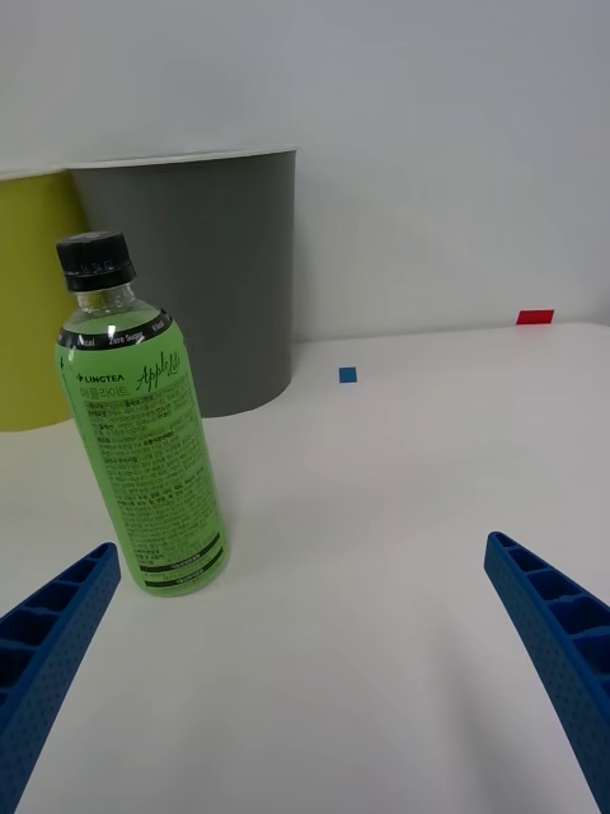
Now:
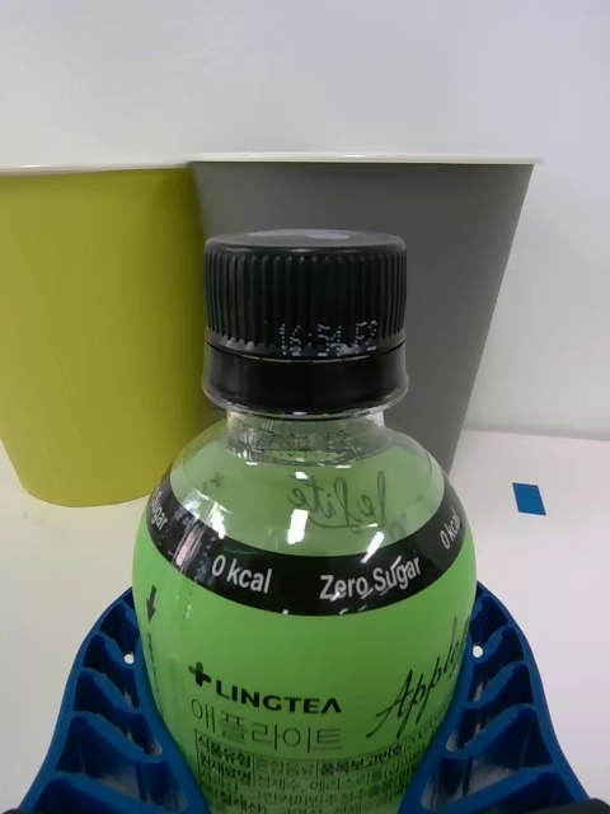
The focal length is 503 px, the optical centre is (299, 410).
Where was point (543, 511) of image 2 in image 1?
[355, 380]
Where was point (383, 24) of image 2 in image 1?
[192, 53]
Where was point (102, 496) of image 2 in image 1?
[42, 419]
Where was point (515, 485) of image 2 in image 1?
[340, 368]
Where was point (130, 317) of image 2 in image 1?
[43, 280]
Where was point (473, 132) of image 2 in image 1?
[270, 125]
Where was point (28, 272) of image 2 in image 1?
out of view
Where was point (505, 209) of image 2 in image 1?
[272, 179]
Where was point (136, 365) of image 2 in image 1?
[53, 316]
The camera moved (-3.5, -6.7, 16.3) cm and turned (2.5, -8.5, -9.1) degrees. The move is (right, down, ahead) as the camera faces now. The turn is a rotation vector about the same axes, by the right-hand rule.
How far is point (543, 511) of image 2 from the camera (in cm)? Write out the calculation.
In image 1: (355, 380)
Lens distortion: small
Without the rotation = (355, 380) rotated by (-2.5, 8.5, 9.1) degrees = (434, 417)
Shift in x = 434 − 543 = -109 px
Pixels from centre = 434 − 299 = 135 px
Depth = (focal length × move right − pixels from centre × move ahead) ÷ shift = (503 × (-3.5) − 135 × 16.3) ÷ (-109) = (-1760.5 − 2200.5) ÷ (-109) = -3961 ÷ (-109) = 36.3 cm
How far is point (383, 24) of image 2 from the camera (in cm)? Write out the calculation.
In image 1: (192, 53)
Lens distortion: too large to triangulate
Depth ≈ 34.9 cm
